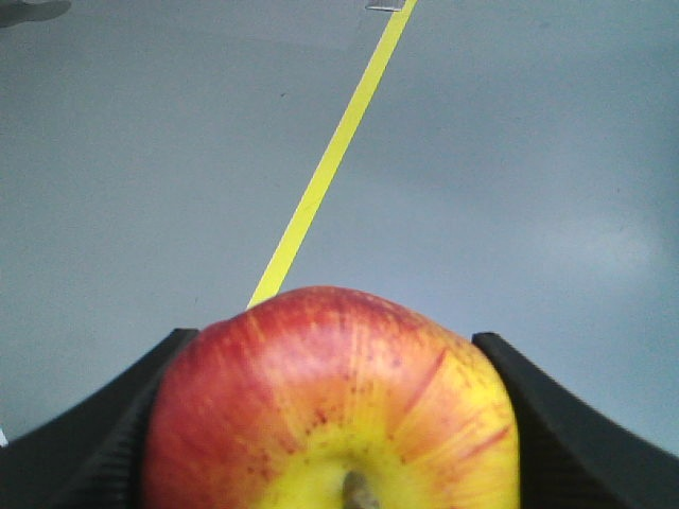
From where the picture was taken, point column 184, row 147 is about 1.55 metres away.
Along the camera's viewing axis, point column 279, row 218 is 1.36 metres out.
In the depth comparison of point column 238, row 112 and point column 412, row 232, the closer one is point column 412, row 232.
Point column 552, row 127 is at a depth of 1.33 metres.
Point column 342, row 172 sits 1.40 metres from the camera.
